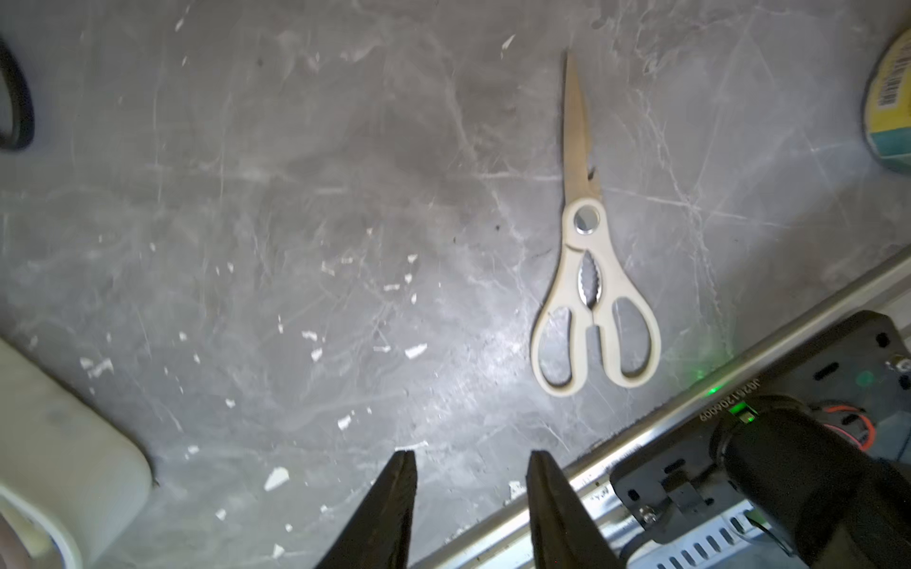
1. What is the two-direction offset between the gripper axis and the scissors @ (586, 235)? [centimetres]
7.5 to the right, 2.5 up
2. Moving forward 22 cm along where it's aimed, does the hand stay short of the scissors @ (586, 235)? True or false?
False.
